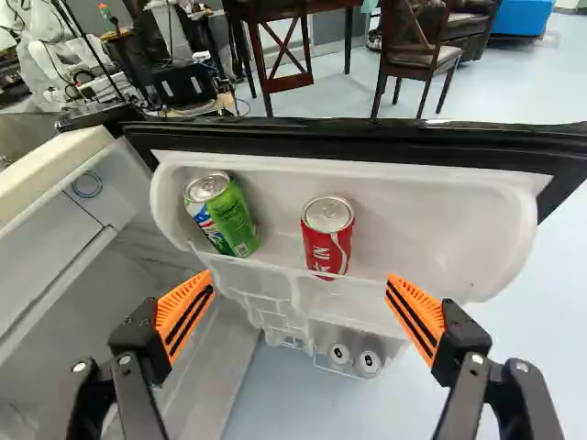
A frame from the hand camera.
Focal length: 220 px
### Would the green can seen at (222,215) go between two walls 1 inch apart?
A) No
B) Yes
A)

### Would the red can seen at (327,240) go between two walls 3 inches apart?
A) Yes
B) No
A)

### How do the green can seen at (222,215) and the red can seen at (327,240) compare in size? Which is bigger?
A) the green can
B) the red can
A)

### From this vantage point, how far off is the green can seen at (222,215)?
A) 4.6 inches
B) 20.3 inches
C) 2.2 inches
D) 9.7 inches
D)

